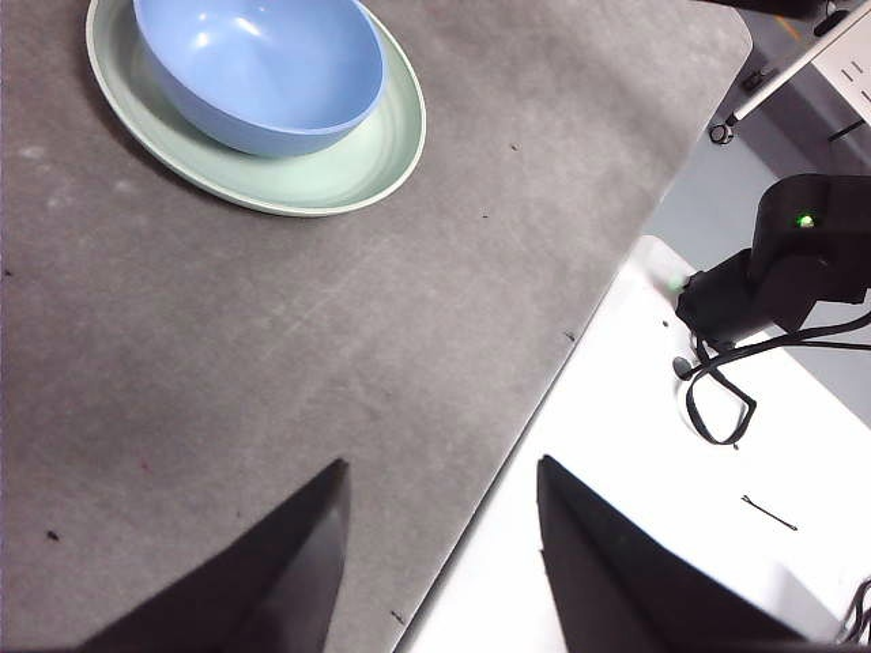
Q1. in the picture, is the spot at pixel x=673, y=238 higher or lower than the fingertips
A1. higher

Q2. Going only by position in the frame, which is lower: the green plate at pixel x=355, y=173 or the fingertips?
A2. the fingertips

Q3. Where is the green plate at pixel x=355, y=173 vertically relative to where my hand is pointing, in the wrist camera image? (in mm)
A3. 24 up

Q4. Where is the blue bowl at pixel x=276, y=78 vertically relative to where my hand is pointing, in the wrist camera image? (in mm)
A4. 81 up

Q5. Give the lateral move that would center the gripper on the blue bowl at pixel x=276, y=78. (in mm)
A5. 109 left

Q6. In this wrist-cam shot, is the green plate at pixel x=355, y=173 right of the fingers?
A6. no

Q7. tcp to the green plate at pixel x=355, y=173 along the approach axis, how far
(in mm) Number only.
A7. 307

